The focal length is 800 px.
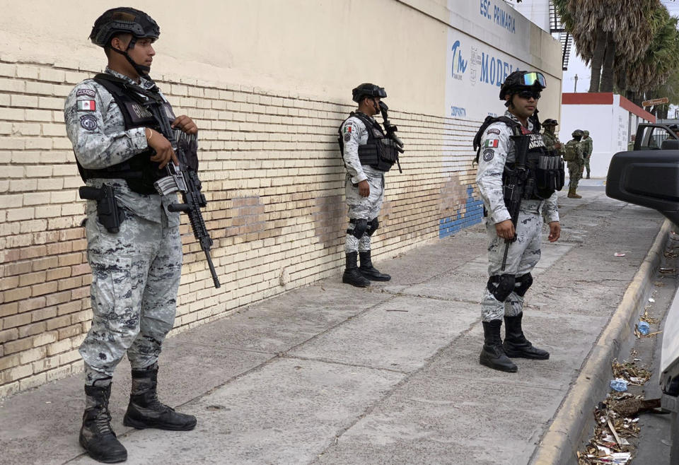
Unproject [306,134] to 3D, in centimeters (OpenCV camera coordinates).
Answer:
(-32, -94, 769)

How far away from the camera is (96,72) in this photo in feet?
15.8

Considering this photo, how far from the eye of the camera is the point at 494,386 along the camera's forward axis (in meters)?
4.92

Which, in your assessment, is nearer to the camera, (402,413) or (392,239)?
(402,413)

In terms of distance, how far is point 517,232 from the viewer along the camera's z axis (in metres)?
5.20

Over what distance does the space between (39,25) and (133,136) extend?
148 centimetres

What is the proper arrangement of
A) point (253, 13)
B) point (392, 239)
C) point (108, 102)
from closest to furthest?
point (108, 102) < point (253, 13) < point (392, 239)

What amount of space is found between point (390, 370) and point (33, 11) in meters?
3.00

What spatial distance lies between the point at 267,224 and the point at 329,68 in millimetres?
1906

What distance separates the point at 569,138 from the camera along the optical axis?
3353 cm

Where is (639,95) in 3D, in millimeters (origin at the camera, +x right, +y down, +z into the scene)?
(16957, -7748, 45406)

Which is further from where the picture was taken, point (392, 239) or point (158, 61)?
point (392, 239)

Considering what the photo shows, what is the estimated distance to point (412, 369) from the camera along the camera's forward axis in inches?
205

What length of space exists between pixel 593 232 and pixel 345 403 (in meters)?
9.58

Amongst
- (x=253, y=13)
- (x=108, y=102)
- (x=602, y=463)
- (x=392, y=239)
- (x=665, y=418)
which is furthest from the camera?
(x=392, y=239)

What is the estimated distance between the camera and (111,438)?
3574 mm

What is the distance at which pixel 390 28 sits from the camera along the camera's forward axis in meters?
9.56

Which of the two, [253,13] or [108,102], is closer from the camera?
[108,102]

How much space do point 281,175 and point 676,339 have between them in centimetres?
469

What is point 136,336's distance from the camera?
3.65 m

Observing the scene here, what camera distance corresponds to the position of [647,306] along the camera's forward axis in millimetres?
8617

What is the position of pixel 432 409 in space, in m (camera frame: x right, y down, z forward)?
(0.51, 0.98, 4.42)

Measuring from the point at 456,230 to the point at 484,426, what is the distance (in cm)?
843
